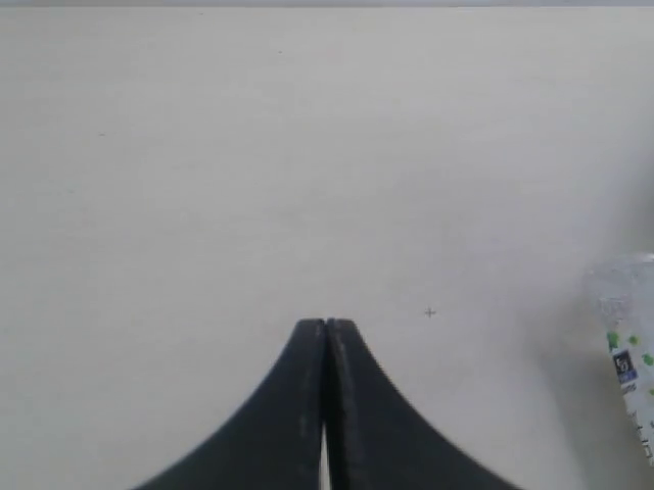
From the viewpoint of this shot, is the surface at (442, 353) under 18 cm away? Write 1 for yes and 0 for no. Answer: 0
